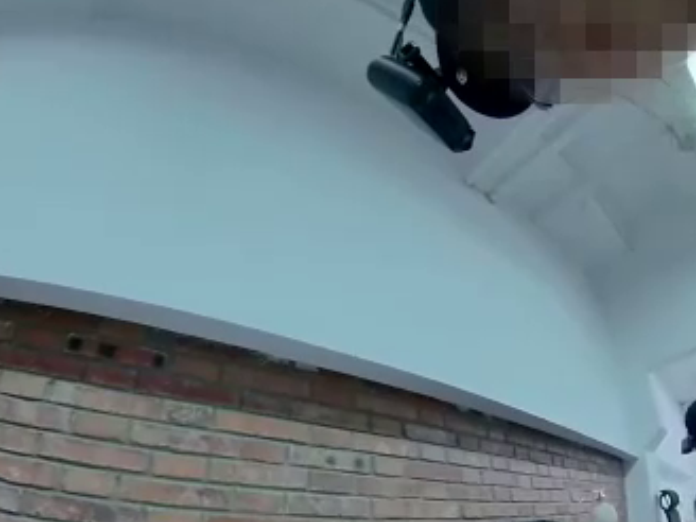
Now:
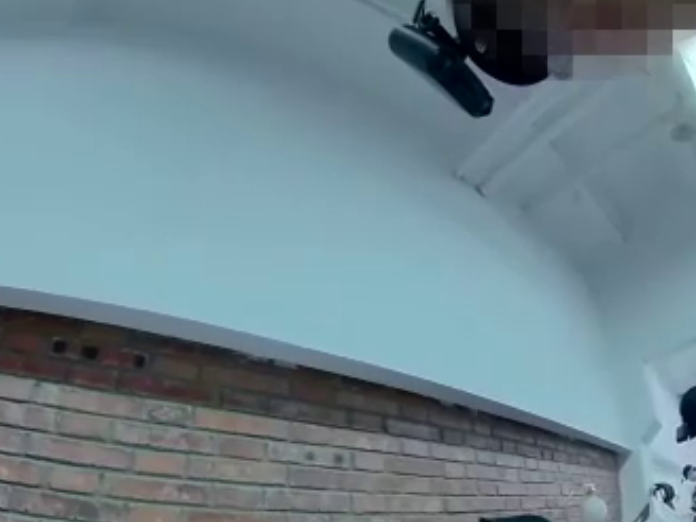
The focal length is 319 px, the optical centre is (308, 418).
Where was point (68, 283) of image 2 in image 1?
[88, 277]
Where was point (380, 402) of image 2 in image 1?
[399, 406]
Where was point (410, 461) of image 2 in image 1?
[428, 466]
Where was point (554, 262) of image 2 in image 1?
[561, 269]
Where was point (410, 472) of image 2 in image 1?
[428, 477]
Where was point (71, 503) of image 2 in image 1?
[85, 507]
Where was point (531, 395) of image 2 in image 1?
[543, 401]
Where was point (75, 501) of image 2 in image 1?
[90, 505]
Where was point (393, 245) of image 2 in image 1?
[410, 249]
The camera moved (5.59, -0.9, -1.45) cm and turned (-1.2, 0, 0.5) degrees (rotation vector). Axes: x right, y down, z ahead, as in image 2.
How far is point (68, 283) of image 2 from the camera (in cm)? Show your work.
Match in image 1: (88, 277)
Lens distortion: too large to triangulate
Depth ≈ 56.7 cm
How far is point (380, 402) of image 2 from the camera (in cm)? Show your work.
Match in image 1: (399, 406)
Lens distortion: small
Without the rotation = (399, 406) rotated by (1.2, 0, -0.5) degrees = (399, 399)
Parallax in x = 399 - 380 = 19 px
Pixels from centre = 399 - 308 = 91 px
Depth = (focal length · move right - pixels from centre · move ahead) / parallax = (319 · 5.59 - 91 · (-1.45)) / 19 = (1783.21 - (-131.95)) / 19 = 1915.16 / 19 = 100.8 cm
